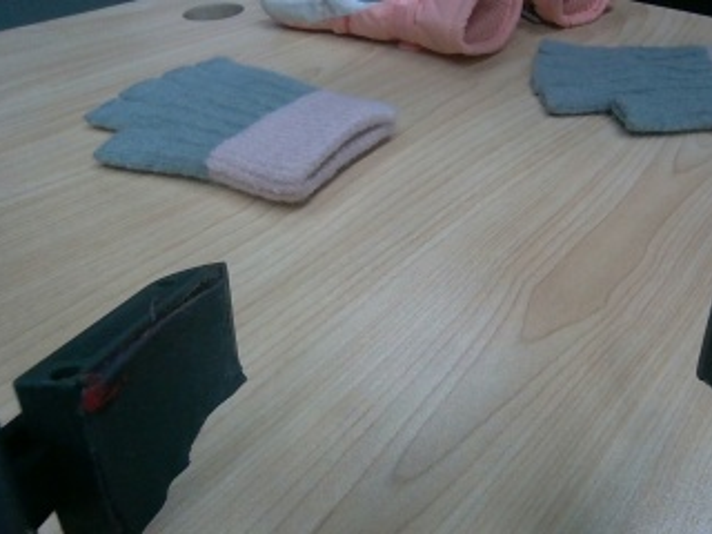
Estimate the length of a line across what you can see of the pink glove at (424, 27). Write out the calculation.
Physical size ≈ 16.2 cm
Endpoints: (297, 27), (512, 27)
Apparent size = 512 - 297 = 215 px
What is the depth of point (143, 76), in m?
0.31
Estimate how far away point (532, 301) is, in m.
0.17
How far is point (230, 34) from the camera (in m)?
0.37
